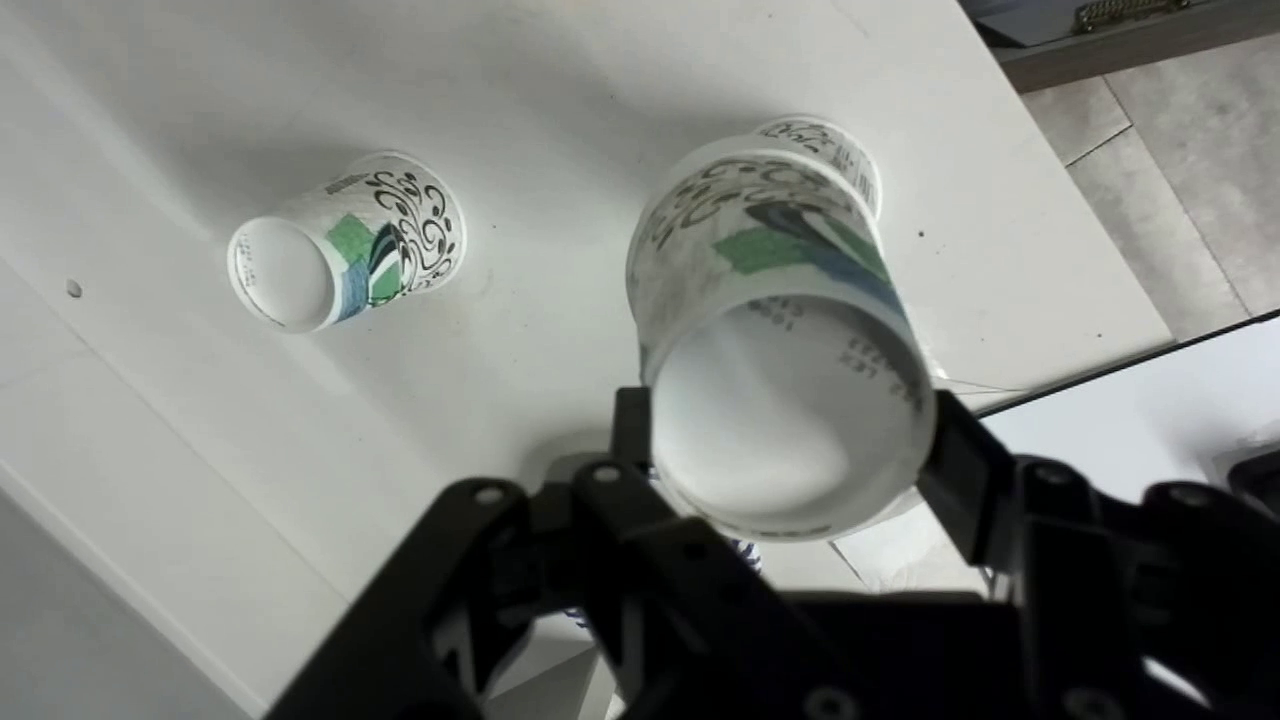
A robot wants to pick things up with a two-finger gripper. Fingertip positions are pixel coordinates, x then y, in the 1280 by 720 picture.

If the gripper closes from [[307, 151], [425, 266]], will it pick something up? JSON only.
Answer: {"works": false, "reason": "slips"}

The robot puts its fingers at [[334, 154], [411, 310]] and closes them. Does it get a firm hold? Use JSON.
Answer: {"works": false, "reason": "slips"}

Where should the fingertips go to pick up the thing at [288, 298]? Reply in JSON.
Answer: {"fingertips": [[289, 177], [372, 327]]}

